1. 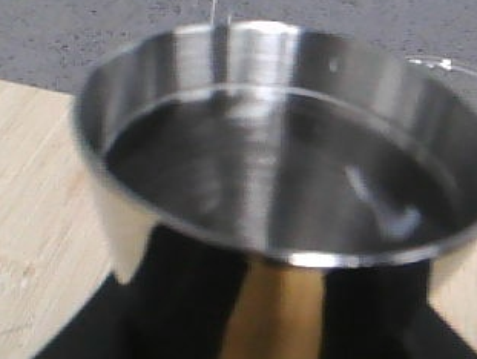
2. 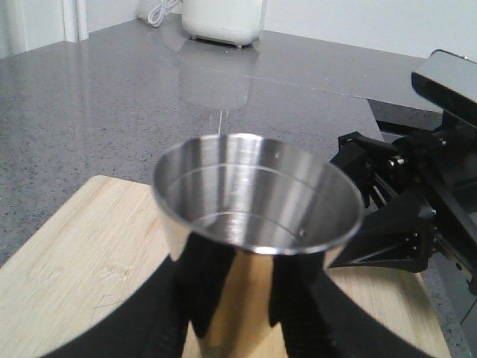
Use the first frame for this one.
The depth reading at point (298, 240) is 11.2 centimeters.
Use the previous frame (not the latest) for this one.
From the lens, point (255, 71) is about 10.7 centimeters away.
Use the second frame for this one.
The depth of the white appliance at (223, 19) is 89.1 centimeters.
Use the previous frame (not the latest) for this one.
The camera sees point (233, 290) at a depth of 7.2 centimeters.
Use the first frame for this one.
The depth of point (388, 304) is 7.9 centimeters.
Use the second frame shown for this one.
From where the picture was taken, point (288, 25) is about 120.1 centimeters away.
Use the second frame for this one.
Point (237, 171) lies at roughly 10.6 centimeters from the camera.
